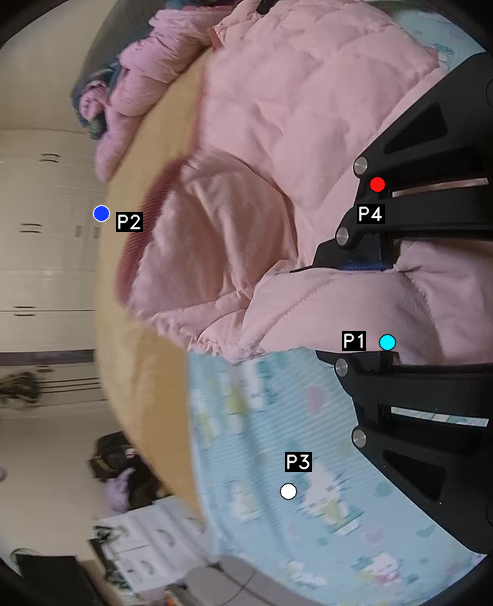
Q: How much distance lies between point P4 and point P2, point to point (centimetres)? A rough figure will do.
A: 259 centimeters.
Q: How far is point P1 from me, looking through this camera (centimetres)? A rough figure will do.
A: 6 centimeters.
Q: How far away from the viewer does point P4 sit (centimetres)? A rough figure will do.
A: 6 centimeters.
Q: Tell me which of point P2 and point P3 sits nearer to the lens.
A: Point P3.
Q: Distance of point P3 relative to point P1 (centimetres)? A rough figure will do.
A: 29 centimeters.
